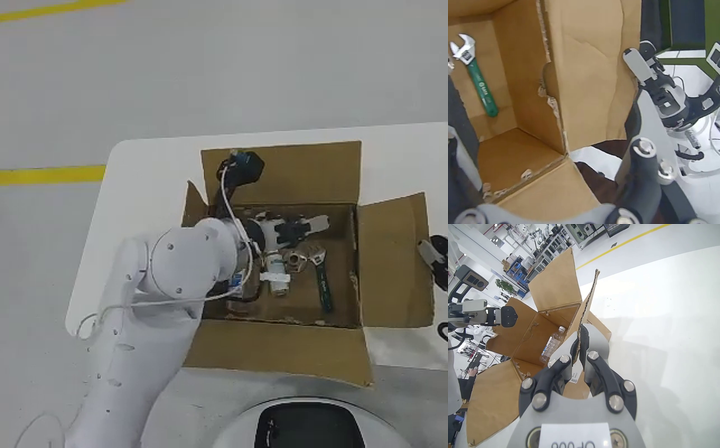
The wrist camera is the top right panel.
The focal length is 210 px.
depth at point 495,55 (m): 0.35
depth at point 487,47 (m): 0.33
depth at point 573,206 (m): 0.26
depth at point 533,45 (m): 0.27
depth at point 454,145 (m): 0.08
depth at point 496,91 (m): 0.36
point 504,137 depth estimate (m): 0.37
point 573,206 to point 533,45 straight line (m): 0.21
